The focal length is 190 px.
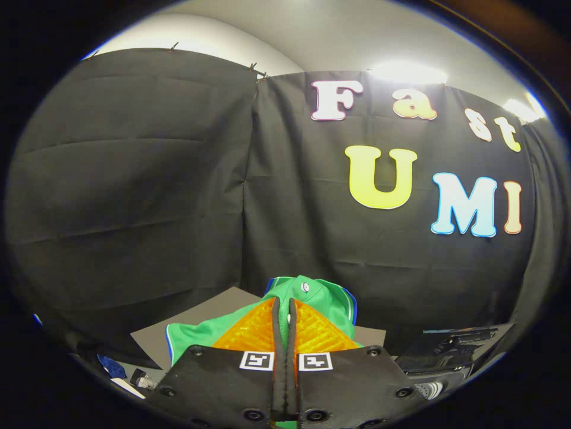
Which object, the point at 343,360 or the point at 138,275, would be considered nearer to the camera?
the point at 343,360

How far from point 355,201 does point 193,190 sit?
0.675 metres

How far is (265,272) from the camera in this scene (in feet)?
2.970

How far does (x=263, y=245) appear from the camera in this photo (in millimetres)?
901

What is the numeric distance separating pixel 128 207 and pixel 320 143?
0.847 meters

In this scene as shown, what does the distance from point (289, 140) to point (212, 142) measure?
359 mm

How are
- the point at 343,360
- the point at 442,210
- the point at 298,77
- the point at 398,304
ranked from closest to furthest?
the point at 343,360
the point at 442,210
the point at 398,304
the point at 298,77

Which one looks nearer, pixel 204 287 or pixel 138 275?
pixel 138 275

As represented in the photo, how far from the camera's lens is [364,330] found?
28.9 cm

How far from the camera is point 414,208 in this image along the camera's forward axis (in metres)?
0.690

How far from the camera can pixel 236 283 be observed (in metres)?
0.920

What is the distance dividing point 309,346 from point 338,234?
2.544ft

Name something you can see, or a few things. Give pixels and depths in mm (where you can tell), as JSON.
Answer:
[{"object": "grey board", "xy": [160, 335], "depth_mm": 234}, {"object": "bright green garment", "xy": [320, 307]}]

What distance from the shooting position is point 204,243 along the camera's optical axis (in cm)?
77.9

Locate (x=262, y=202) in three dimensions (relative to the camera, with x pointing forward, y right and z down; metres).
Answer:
(0.896, -0.109, -0.062)

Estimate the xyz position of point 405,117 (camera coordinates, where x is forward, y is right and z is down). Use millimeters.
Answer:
(678, 561, -534)

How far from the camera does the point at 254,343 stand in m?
0.074

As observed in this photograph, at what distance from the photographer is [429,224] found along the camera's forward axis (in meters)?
0.655
